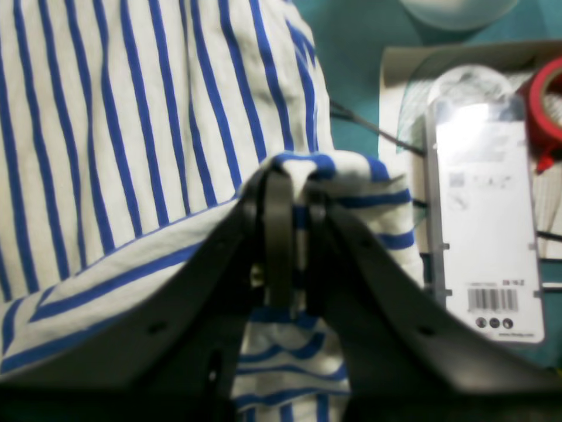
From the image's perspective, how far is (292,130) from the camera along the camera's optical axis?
7.01 inches

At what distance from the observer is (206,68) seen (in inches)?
7.13

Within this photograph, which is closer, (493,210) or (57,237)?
(493,210)

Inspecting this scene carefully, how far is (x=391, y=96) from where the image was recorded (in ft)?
0.613

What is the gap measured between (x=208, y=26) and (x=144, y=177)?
0.092 metres

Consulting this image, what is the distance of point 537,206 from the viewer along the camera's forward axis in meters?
0.173

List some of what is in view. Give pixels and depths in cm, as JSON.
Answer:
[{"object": "barcode", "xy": [493, 300], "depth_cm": 15.2}]

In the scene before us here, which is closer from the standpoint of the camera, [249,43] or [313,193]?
[313,193]

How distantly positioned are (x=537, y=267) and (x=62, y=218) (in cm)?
26.2

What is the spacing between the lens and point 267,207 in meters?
0.095

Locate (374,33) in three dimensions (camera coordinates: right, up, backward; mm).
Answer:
(57, 107, -191)

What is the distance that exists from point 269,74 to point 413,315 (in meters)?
0.151

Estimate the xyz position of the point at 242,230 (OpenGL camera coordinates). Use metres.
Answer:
(-0.011, -0.005, -0.088)

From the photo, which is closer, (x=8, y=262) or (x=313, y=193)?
(x=313, y=193)

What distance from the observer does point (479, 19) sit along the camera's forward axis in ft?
0.592

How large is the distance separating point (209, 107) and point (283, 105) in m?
0.042

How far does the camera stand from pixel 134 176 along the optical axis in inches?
7.55

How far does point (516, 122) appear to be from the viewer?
161mm
